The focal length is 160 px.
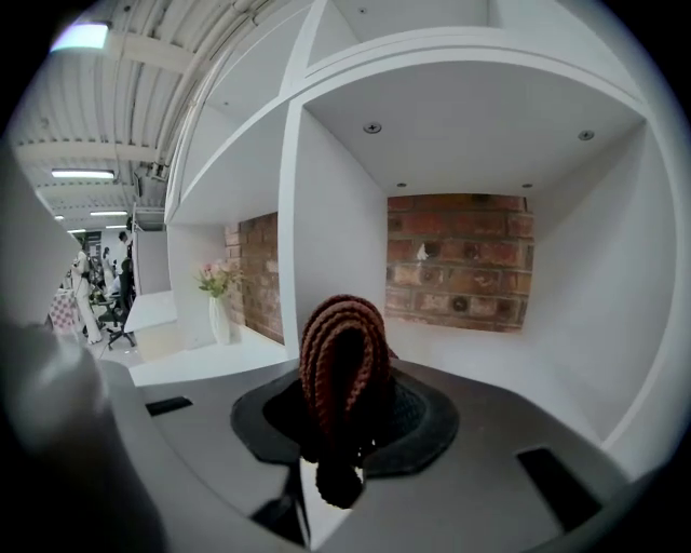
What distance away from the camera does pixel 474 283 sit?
294mm

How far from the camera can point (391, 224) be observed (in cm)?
36.6

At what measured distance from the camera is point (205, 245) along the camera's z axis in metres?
0.545

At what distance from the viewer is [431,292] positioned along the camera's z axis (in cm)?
33.9

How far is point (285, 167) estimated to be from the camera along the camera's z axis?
0.305ft

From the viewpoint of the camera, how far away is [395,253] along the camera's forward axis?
37.0 centimetres

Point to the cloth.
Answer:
(343,356)

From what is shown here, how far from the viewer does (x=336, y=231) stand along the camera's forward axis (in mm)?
136

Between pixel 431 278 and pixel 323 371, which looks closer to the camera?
pixel 323 371

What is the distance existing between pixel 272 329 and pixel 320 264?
0.638 metres

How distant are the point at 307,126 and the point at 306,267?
102 mm

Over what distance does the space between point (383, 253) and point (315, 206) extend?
7.27 inches

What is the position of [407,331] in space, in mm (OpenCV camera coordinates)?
(103, 96, 257)

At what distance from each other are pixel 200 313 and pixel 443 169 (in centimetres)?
86.6

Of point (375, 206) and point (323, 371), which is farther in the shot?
point (375, 206)

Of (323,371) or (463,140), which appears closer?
(323,371)

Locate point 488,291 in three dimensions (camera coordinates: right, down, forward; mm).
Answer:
(300, 36, 280)

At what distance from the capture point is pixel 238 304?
0.762 metres
